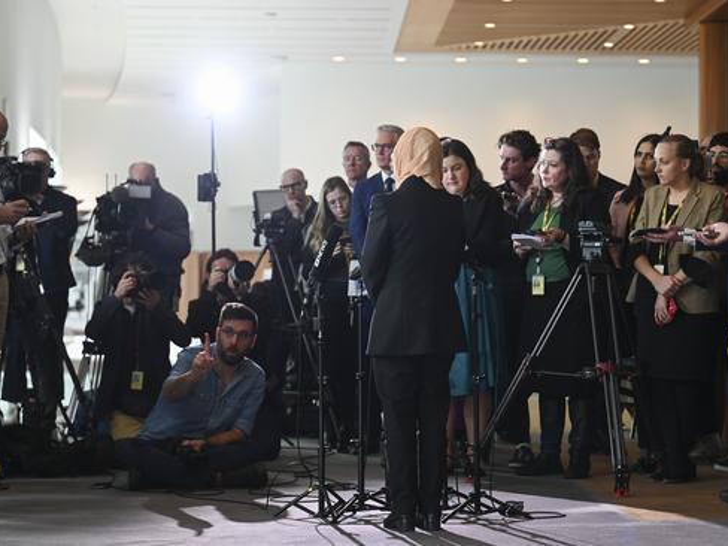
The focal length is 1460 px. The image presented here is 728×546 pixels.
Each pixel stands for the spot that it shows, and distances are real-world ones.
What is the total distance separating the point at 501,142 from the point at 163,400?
206cm

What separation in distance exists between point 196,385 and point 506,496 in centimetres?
151

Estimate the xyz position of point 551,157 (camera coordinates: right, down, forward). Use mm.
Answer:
(848, -524, 6582)

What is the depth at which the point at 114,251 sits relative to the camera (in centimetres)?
792

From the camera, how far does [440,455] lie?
5.10 meters

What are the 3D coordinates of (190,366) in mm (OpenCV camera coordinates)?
(-792, 425, 6645)

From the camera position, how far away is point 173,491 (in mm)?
6345

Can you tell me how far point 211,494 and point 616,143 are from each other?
36.7 feet

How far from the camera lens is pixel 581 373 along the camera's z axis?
6.22 metres

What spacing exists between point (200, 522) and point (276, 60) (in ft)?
39.3

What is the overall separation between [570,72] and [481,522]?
1199 centimetres

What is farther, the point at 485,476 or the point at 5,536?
the point at 485,476

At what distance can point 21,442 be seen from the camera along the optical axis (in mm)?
6938

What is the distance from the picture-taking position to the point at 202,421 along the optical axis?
662cm

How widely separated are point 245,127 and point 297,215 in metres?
13.5

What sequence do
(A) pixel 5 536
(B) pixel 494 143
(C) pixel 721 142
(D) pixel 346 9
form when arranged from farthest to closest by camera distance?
(B) pixel 494 143
(D) pixel 346 9
(C) pixel 721 142
(A) pixel 5 536

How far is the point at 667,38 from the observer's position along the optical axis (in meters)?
14.0

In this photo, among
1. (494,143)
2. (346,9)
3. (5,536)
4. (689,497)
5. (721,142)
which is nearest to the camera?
(5,536)

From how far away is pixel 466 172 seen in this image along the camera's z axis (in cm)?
635

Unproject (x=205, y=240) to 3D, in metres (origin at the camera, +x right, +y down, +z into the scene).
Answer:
(-2.40, -0.48, 21.99)

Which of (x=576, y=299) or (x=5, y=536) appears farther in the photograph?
(x=576, y=299)

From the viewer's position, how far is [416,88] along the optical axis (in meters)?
16.8

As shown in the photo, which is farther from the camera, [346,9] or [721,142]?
[346,9]
